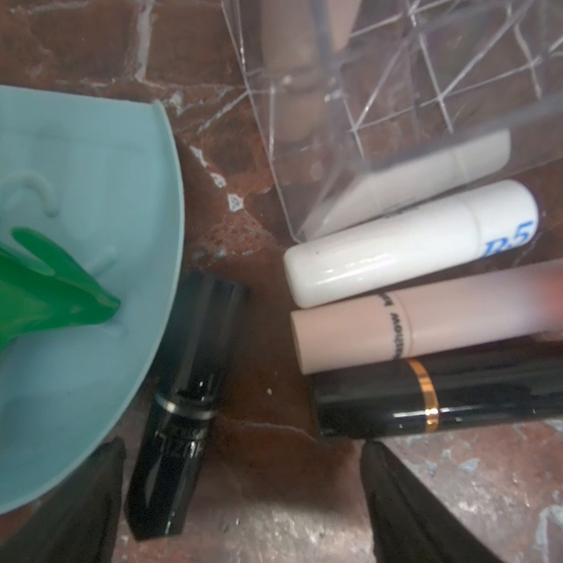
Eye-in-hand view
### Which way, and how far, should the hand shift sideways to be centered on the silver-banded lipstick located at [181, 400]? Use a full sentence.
Compared with the fingertips, the silver-banded lipstick located at [181, 400] sits off to the side by 17 mm to the left.

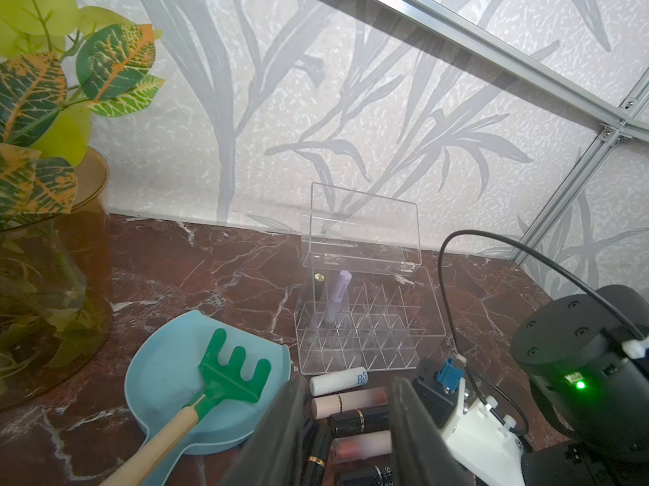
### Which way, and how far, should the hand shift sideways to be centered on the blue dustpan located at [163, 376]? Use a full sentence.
Compared with the fingertips, the blue dustpan located at [163, 376] sits off to the side by 179 mm to the left.

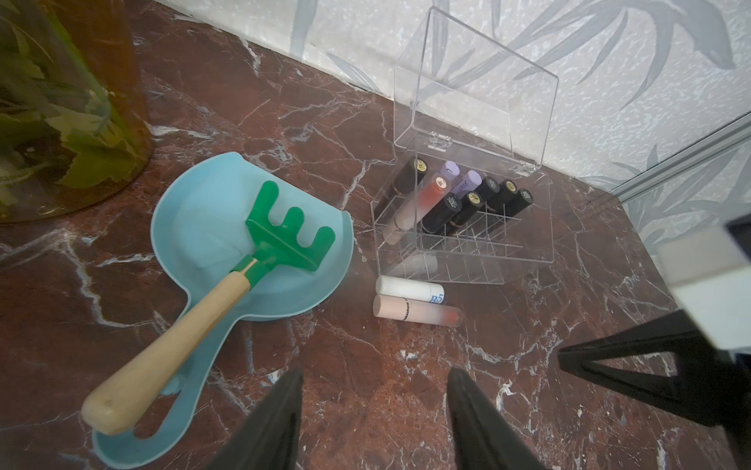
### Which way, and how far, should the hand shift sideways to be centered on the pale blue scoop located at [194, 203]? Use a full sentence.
Compared with the fingertips, the pale blue scoop located at [194, 203] sits off to the side by 148 mm to the left.

